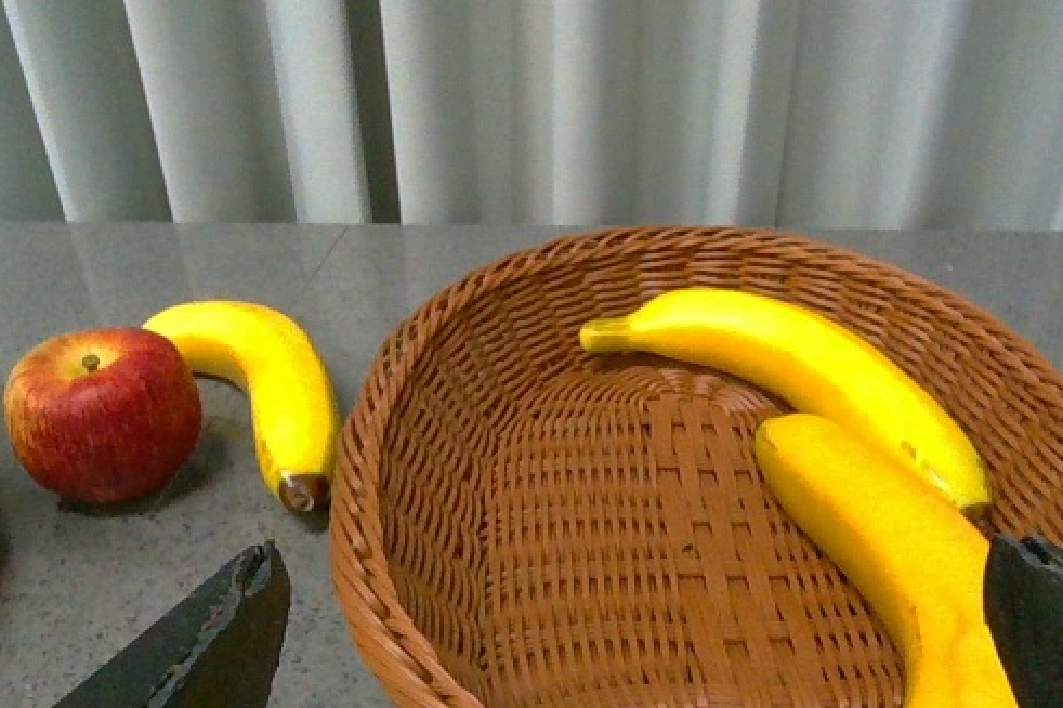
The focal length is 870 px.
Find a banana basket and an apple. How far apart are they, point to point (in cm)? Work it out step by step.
Banana basket: at (585, 596), depth: about 29.4 cm
Apple: at (102, 405), depth: about 32.7 cm
Gap across the image: about 19.3 cm
Depth gap = 32.7 - 29.4 = 3.3 cm
Straight-line distance = sqrt(gap across the image^2 + depth gap^2) = sqrt(19.3^2 + 3.3^2) = 19.6 cm
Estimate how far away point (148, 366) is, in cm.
34.6
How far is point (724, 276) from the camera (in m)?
0.432
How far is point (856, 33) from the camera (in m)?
0.597
